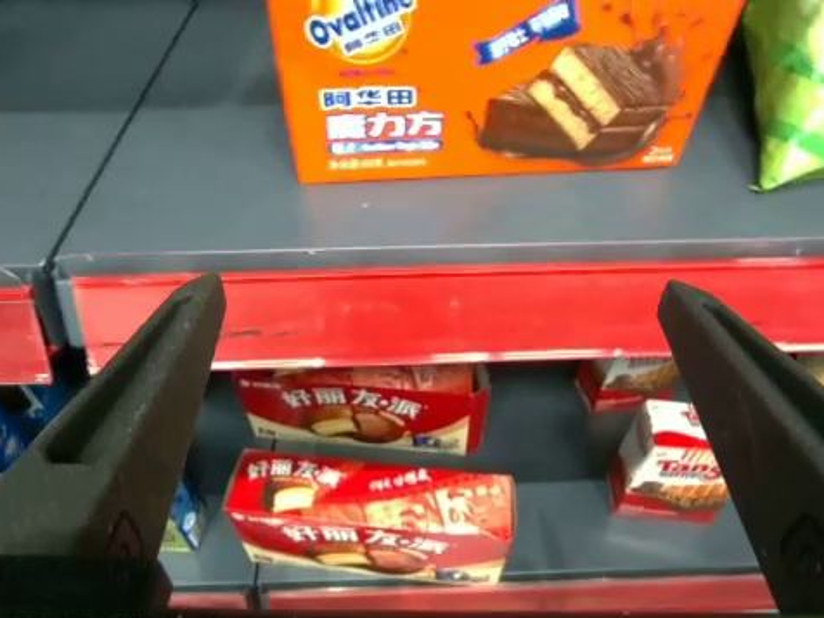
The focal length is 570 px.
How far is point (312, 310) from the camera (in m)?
0.226
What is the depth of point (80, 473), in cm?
7.2
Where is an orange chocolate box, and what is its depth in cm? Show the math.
Location: (348, 516)
Edges: (224, 502), (513, 533)
Span in pixels = √((513 - 224)² + (533 - 502)²) = 291 px
Real span ≈ 24.7 cm
Depth = focal length · real span / span in pixels = 570 · 24.7 / 291 = 48.4 cm
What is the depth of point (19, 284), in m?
0.223
